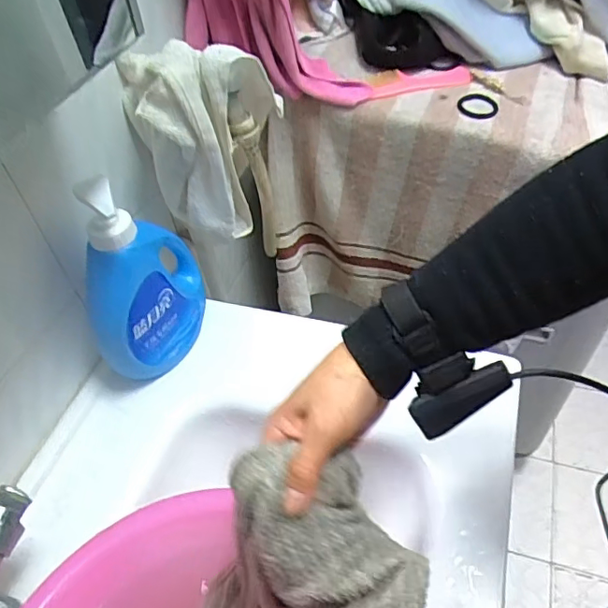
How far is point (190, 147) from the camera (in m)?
0.581
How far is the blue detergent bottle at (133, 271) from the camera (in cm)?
56.4
